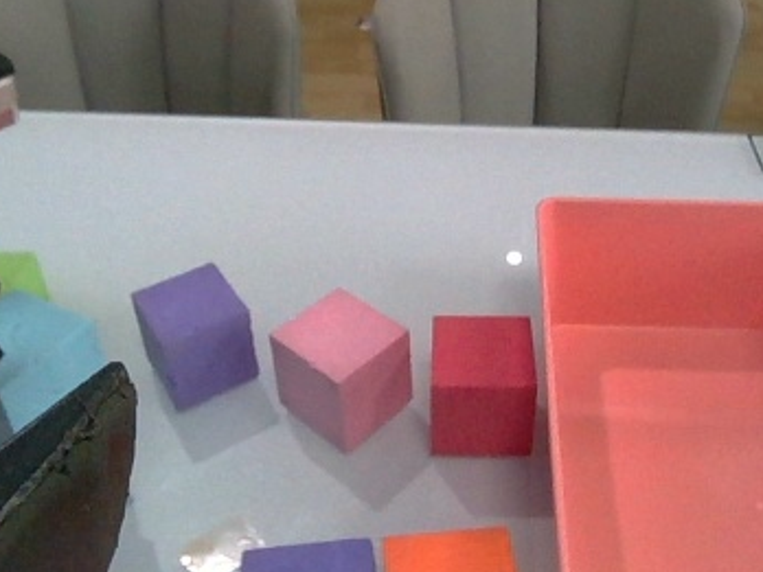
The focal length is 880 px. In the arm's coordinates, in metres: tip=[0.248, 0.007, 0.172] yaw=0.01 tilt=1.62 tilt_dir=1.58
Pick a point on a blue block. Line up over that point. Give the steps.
Blue block: pixel (51, 345)
Where the gripper would land: below the picture
Gap right in the picture ≈ -0.223 m
Gap up in the picture ≈ 0.319 m
Picture right, in the arm's axes = (cos(yaw), sin(yaw)) = (cos(0.01), sin(0.01)) = (1.000, 0.010)
Picture up, in the arm's axes = (-sin(yaw), cos(yaw)) = (-0.010, 1.000)
Move = gap right × picture right + gap up × picture up = -0.223 × (1.000, 0.010) + 0.319 × (-0.010, 1.000) = (-0.226, 0.317) m
Goal = tip + move = (0.248, 0.007) + (-0.226, 0.317) = (0.022, 0.324) m
Length of the move = √((-0.226)² + 0.317²) = 0.389 m
Already lined up (within 0.02 m)? 0.389 ≥ 0.02, so no
